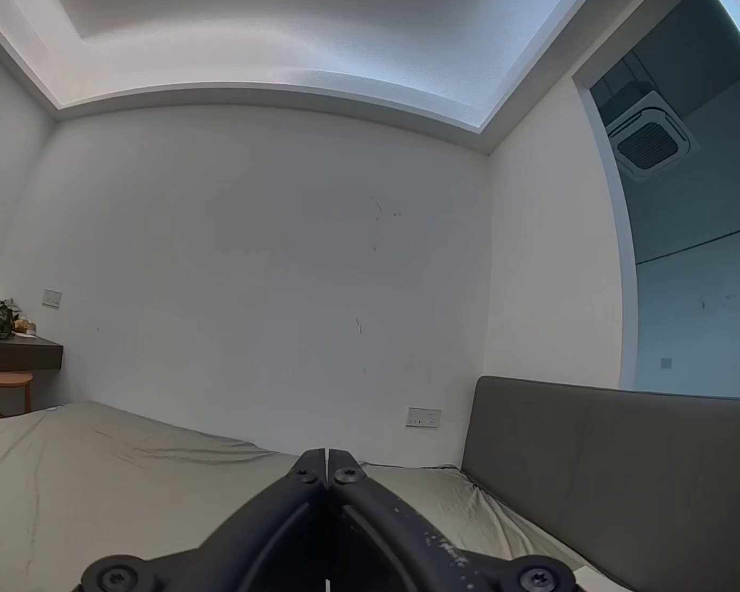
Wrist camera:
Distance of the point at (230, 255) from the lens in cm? 135 centimetres
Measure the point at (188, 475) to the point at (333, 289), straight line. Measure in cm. 100 centimetres
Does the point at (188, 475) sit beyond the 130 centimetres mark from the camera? Nope
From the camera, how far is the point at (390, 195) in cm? 158 centimetres
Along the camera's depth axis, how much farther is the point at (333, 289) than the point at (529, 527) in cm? 68 centimetres
